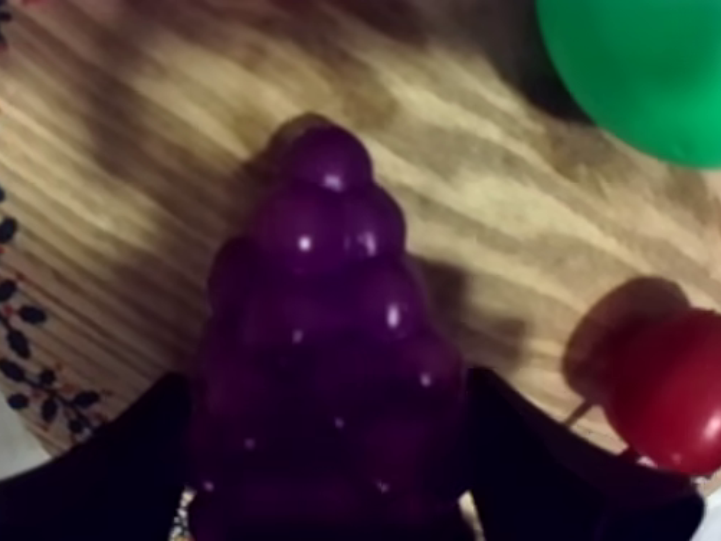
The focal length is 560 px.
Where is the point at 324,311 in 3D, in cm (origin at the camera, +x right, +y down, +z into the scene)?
(-0.7, 0.8, 10.5)

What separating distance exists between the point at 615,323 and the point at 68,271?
0.16 m

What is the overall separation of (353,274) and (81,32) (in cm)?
8.5

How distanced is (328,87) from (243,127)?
2.2 centimetres

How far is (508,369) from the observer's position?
16.1 centimetres

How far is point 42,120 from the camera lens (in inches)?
4.53

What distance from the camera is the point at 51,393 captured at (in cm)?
13.8

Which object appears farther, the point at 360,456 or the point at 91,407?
the point at 91,407

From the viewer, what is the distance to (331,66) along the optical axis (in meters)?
0.12

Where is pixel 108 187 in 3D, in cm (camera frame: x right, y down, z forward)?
(-6.1, -2.0, 12.5)

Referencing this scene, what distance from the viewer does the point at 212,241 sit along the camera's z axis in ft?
0.45

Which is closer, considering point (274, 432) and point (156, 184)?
point (274, 432)

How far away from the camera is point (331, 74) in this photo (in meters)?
0.13

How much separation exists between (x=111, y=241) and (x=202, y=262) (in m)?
0.02

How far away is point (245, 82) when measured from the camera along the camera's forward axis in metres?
0.12

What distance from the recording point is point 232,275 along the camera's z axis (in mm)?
113

